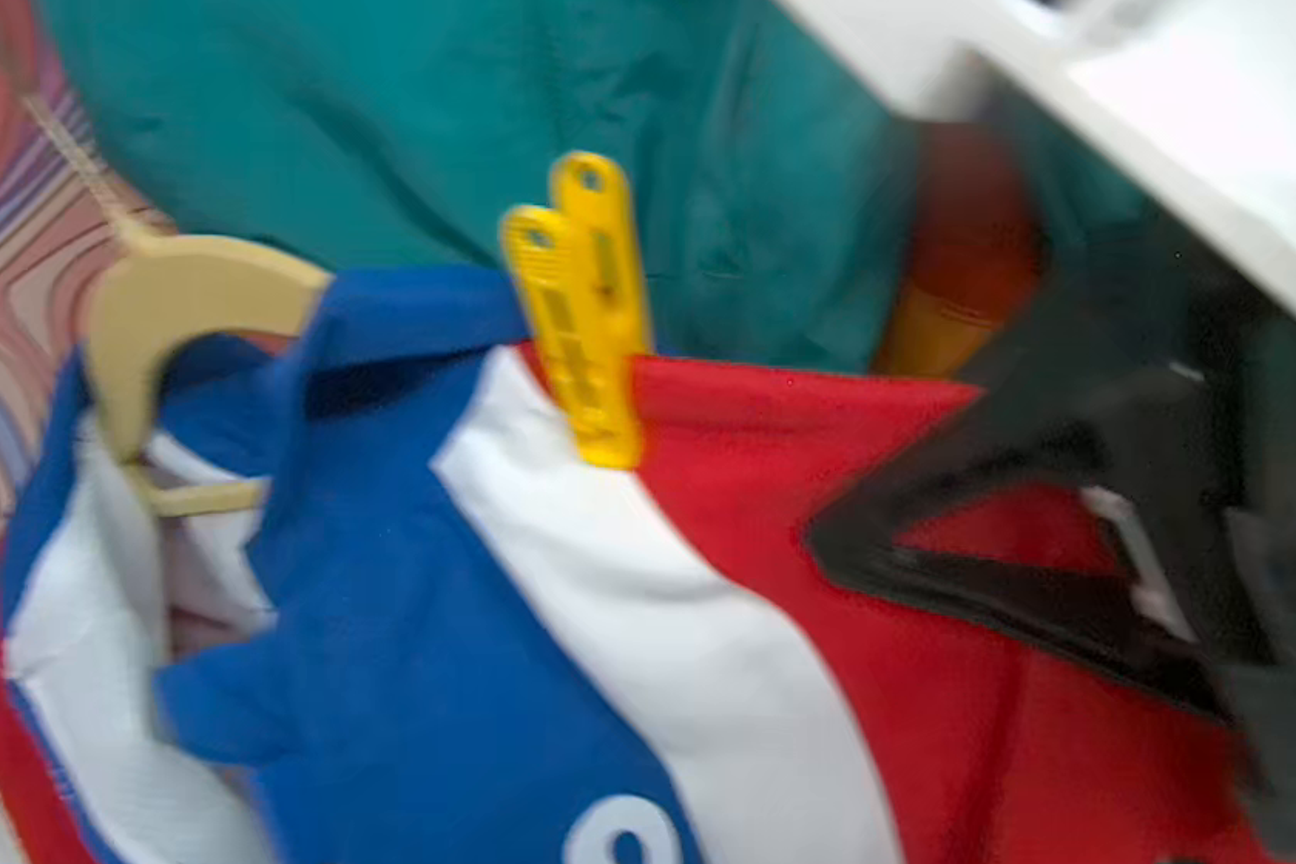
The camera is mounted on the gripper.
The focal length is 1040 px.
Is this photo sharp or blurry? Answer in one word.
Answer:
Blurry
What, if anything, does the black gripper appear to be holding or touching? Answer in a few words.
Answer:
Possibly touching the garment's red part; unclear
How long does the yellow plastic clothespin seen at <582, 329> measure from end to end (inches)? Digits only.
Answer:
2.3
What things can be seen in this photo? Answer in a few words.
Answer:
Blue, white and red garment, beige hanger, yellow clothespin, teal fabric, black gripper
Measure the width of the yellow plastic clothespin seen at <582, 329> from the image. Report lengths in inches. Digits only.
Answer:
0.9
